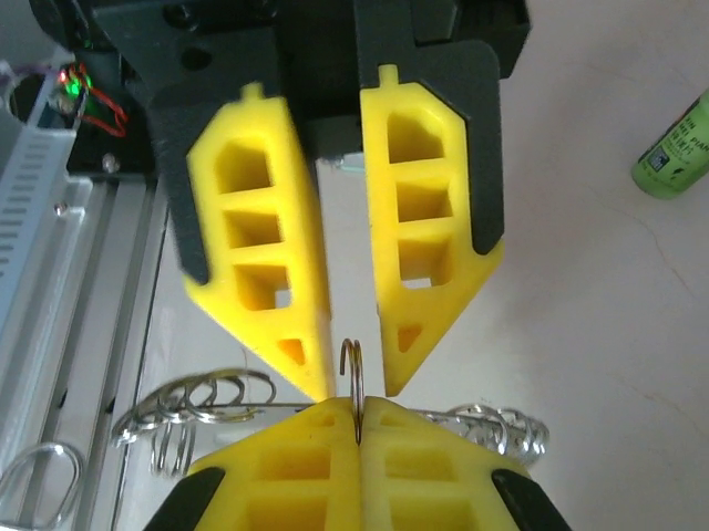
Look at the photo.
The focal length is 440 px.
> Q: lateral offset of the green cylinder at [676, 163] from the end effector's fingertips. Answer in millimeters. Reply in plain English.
For the green cylinder at [676, 163]: 272 millimetres to the right.
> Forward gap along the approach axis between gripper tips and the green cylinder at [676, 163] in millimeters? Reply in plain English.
About 302 millimetres along the axis.
